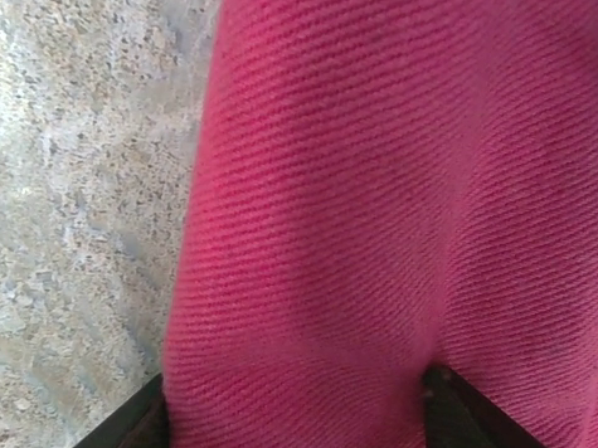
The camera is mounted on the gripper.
**depth from camera for the bare table at (38, 162)
Use centimetres. Tell me briefly.**
Around 8 cm.

**What is the true 3D distance from the bare table at (38, 162) to point (519, 237)? Use centimetres. Tell me briefly.**
Best guess: 8 cm.

**How far from the camera would you say point (331, 436) is? Use centimetres. Answer in a sentence.**
I'd estimate 9 cm.

**Under 5 cm from the camera, point (539, 97)?**
No

**Find which of point (397, 424) and point (252, 293) lies farther from the camera. Tell me briefly.**
point (397, 424)

